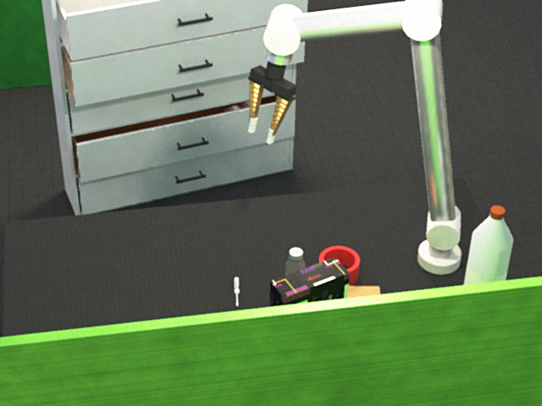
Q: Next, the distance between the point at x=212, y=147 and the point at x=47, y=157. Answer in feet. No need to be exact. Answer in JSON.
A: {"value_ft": 2}
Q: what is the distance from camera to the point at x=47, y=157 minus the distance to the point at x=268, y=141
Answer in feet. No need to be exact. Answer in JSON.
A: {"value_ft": 5}
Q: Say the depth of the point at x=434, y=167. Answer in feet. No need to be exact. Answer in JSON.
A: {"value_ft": 8}
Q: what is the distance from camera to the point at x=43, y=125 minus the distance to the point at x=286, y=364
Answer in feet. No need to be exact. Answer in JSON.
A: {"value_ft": 8}
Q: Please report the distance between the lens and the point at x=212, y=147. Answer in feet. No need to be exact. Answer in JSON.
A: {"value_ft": 13}
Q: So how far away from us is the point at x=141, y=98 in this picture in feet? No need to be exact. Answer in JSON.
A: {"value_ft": 12}
